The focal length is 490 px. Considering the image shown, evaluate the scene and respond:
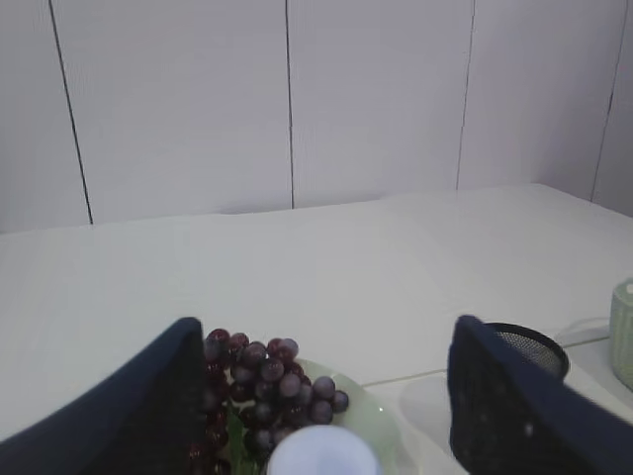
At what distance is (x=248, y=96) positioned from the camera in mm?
939

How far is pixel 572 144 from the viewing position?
3.892ft

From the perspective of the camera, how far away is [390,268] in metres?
0.758

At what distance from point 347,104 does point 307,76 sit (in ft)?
0.339

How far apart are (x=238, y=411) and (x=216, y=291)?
307 mm

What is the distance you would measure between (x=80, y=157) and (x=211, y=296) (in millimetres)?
421

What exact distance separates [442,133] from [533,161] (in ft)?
0.871

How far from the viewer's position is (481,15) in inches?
39.45

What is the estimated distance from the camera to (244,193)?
3.320ft

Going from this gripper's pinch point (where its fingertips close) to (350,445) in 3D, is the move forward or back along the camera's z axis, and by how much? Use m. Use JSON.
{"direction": "forward", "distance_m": 0.061}

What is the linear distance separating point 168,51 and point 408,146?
529 mm

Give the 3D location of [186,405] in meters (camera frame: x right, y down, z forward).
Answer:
(-0.028, 0.039, 0.104)

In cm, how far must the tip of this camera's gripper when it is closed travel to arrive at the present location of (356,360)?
44.5

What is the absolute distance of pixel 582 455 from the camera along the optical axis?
0.065 metres

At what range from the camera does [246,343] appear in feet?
1.397

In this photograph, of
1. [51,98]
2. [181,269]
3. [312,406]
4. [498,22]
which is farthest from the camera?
[498,22]

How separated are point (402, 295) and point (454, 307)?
2.82 inches

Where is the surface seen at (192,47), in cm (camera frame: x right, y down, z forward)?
(-22.4, -31.3, 87.9)

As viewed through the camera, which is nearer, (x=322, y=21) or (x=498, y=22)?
(x=322, y=21)

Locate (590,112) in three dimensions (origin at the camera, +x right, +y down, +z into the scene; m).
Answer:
(0.646, -0.258, 1.160)

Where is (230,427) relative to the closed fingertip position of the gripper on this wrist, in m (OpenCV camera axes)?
(-0.072, 0.134, 0.275)

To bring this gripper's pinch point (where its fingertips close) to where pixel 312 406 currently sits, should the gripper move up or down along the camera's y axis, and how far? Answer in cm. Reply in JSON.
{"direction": "down", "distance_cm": 12.4}

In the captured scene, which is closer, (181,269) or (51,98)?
(181,269)

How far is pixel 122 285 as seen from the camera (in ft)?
2.332

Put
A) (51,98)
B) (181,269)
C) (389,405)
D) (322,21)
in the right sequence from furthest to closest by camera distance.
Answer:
1. (322,21)
2. (51,98)
3. (181,269)
4. (389,405)

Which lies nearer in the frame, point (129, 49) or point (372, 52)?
point (129, 49)

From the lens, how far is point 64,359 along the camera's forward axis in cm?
54.8
